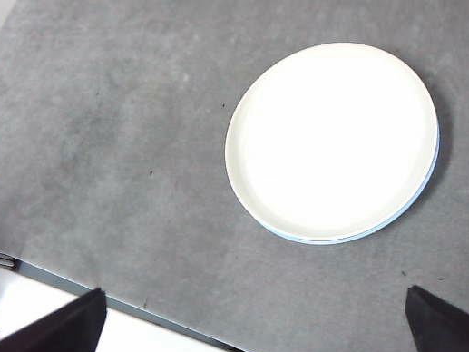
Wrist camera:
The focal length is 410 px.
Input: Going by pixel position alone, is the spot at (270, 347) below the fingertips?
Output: Yes.
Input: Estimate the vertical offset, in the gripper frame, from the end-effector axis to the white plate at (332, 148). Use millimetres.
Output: down 27
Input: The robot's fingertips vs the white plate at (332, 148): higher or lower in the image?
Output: Lower.
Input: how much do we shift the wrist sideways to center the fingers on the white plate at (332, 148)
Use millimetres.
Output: right 77
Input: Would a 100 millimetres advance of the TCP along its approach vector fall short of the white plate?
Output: Yes.
